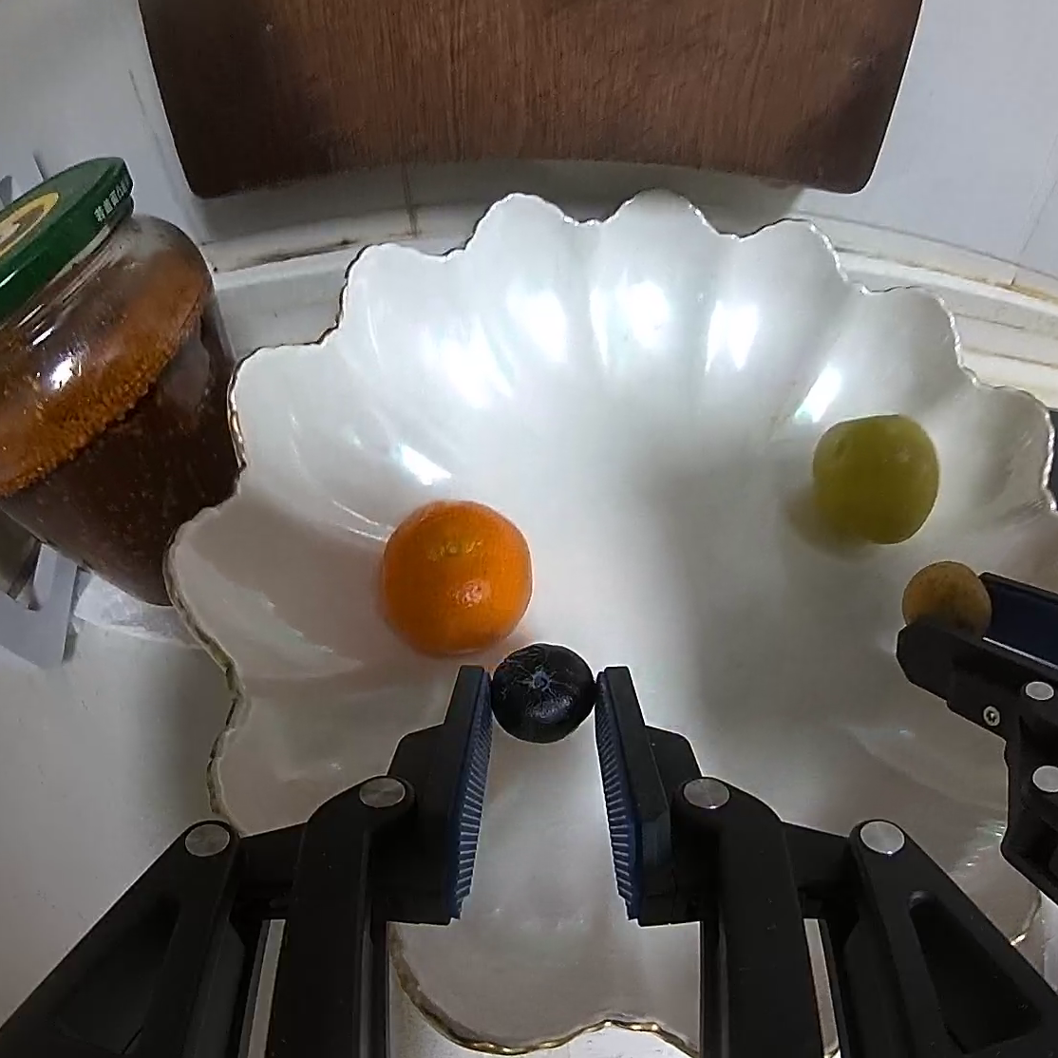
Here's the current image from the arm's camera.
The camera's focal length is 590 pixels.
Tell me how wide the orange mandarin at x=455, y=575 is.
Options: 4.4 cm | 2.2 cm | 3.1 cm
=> 4.4 cm
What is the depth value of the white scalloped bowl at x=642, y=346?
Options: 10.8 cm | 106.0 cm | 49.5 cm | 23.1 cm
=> 23.1 cm
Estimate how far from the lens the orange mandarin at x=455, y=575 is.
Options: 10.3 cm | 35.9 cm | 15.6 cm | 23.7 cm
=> 15.6 cm
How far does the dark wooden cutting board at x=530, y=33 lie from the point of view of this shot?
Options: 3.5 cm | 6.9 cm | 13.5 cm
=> 13.5 cm
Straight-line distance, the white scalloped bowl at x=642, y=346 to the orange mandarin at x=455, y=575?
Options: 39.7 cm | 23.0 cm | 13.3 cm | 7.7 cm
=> 13.3 cm
